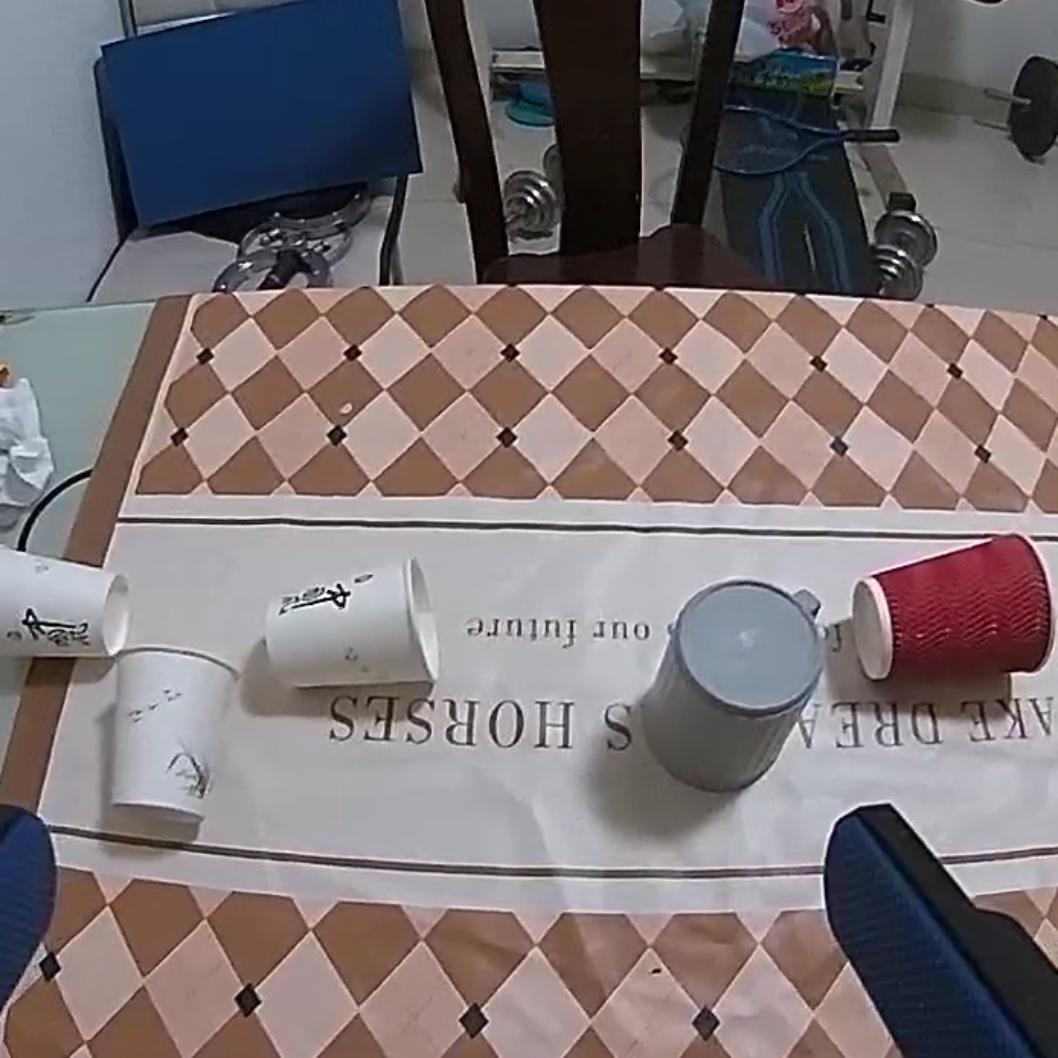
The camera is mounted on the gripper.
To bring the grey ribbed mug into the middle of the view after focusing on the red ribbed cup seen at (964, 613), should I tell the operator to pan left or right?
Left.
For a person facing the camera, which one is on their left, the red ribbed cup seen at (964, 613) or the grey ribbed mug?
The red ribbed cup.
